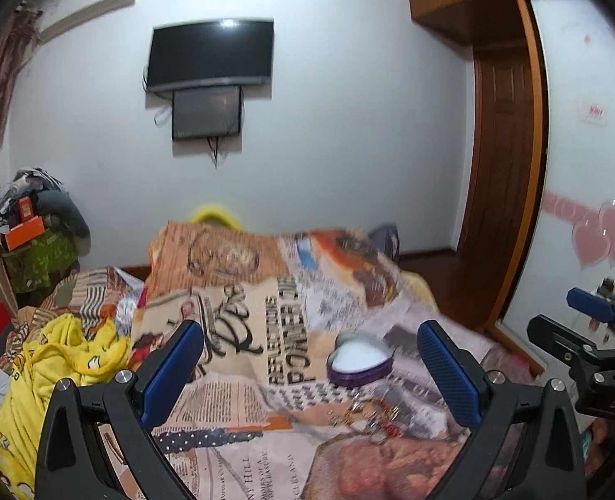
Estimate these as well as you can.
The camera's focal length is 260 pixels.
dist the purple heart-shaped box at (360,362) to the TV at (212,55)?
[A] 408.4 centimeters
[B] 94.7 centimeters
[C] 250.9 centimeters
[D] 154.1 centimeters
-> D
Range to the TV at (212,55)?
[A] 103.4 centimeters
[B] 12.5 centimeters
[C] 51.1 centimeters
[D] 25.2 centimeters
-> A
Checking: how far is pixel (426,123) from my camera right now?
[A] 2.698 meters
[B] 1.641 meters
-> B
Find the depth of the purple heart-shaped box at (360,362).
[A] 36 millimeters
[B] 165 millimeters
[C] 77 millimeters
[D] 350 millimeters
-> D
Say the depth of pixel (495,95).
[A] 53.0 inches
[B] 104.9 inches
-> A
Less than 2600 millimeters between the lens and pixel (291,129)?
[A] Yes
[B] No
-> A
